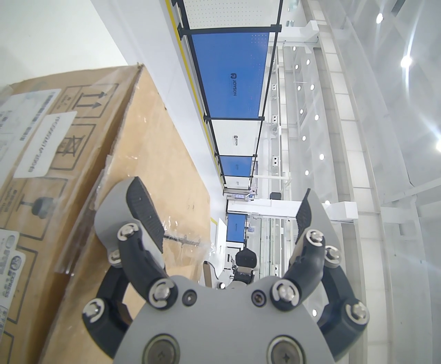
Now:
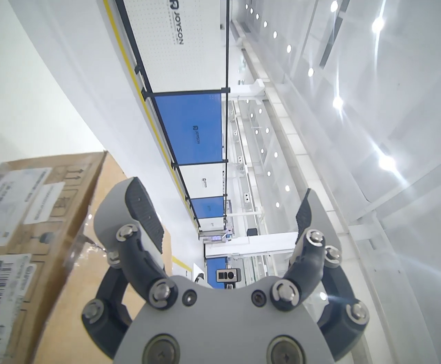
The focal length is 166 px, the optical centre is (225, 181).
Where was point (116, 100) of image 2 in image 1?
[149, 35]
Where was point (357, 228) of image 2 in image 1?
[390, 210]
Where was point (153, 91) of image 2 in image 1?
[191, 27]
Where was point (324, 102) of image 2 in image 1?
[388, 59]
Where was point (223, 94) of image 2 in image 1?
[272, 35]
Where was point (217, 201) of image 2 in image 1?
[245, 160]
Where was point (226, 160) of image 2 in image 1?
[262, 118]
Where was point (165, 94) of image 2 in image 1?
[204, 31]
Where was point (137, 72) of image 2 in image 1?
[174, 3]
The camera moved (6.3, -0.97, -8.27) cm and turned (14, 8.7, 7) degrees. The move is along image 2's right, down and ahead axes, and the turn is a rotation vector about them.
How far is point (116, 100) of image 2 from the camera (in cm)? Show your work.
Same point in image 1: (149, 35)
Lens distortion: too large to triangulate
Depth ≈ 155.9 cm
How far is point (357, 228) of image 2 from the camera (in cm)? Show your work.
Same point in image 1: (390, 210)
Lens distortion: too large to triangulate
Depth ≈ 437.1 cm
